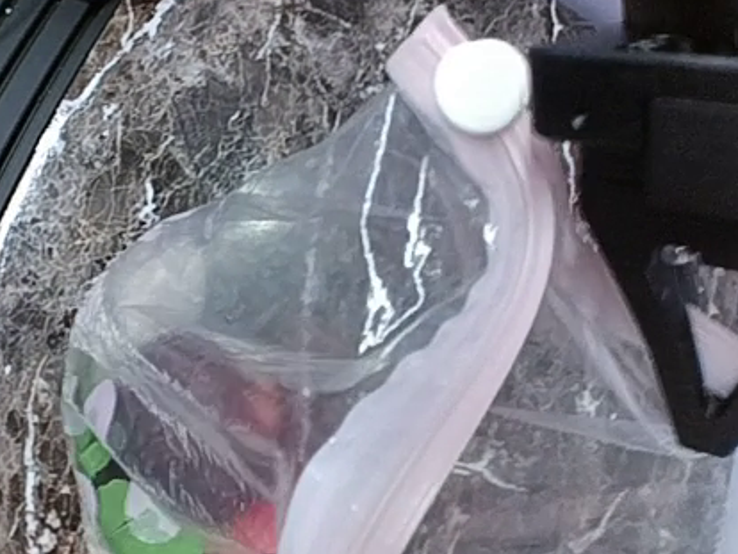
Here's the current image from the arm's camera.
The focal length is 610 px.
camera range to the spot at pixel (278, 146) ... 16 in
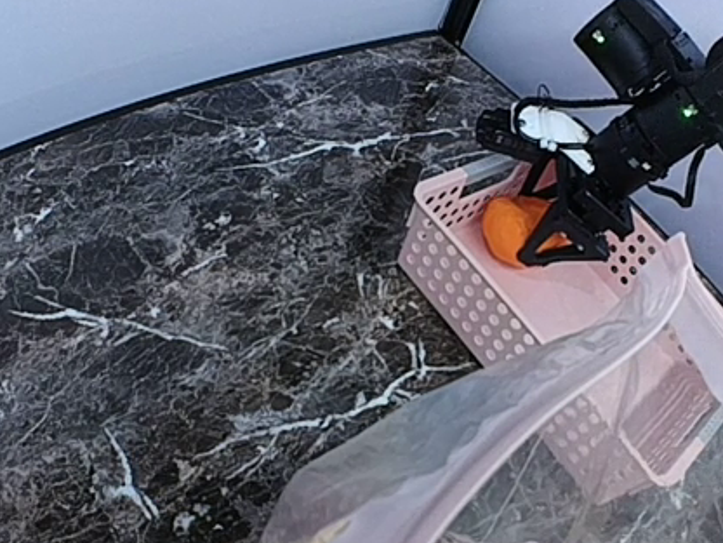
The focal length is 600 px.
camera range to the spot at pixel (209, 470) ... 15 in
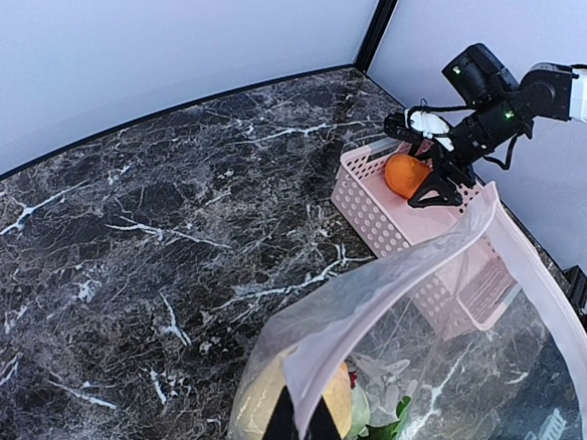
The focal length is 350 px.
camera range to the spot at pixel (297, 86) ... 26 in
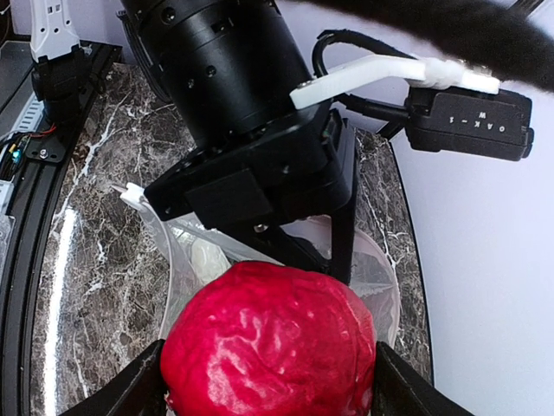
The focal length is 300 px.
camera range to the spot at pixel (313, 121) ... 3 in
